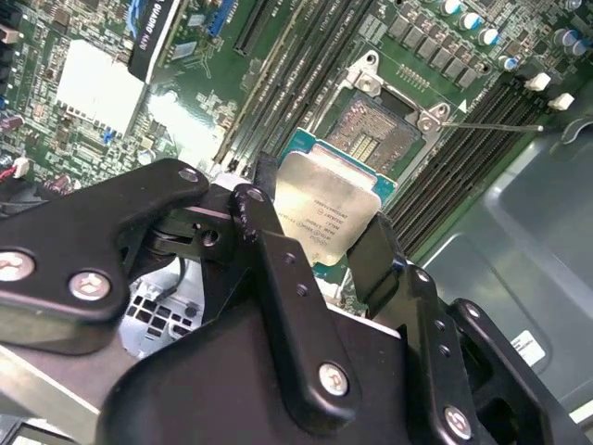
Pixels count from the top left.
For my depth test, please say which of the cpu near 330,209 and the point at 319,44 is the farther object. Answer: point at 319,44
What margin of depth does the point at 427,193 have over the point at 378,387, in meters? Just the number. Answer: 0.183
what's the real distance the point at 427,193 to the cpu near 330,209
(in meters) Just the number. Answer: 0.140
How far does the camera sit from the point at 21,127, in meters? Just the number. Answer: 0.241
